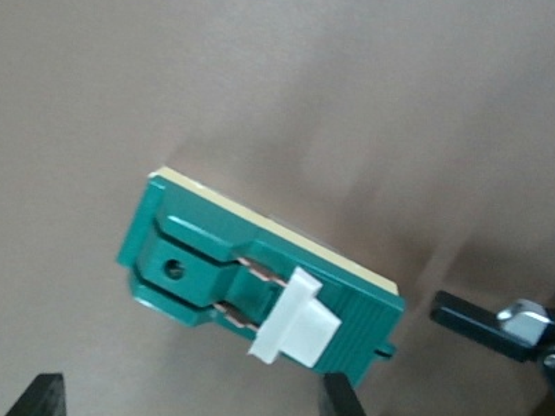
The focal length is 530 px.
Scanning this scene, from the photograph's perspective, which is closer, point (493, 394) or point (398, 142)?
point (398, 142)

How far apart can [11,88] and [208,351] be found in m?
0.16

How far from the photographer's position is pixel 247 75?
0.742 feet

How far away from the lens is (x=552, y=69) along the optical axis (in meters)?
0.21

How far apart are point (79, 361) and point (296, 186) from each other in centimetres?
14.7

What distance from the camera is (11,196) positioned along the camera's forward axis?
252 millimetres

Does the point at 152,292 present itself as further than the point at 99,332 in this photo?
No

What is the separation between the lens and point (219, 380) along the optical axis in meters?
0.26

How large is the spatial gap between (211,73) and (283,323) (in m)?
0.11

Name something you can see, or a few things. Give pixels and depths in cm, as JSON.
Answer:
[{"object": "load switch", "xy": [259, 294], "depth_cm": 21.7}]

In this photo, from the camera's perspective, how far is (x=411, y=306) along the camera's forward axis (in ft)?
0.80

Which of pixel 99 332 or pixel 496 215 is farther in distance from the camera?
pixel 99 332

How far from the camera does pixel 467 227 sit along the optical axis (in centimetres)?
23.1

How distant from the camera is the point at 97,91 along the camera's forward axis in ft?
0.77

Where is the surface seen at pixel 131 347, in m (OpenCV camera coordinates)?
(-0.074, 0.071, 0.264)

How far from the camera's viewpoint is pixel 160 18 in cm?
22.5

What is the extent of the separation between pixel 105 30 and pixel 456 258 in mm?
182

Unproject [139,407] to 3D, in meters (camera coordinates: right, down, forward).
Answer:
(-0.072, 0.104, 0.271)
